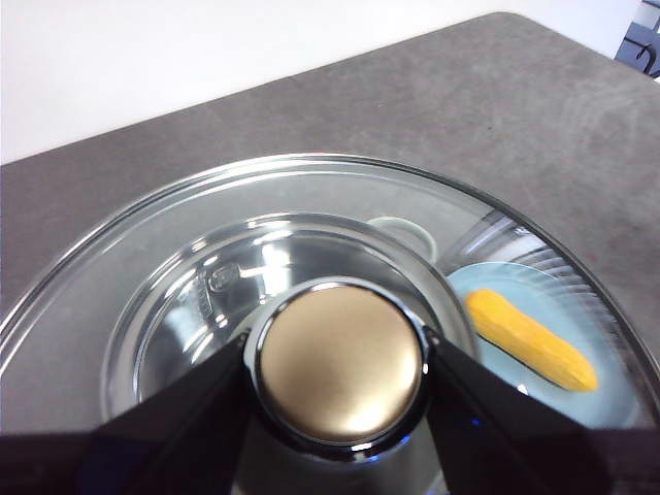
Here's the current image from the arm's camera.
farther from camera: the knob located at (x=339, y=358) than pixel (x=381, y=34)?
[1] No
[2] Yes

1

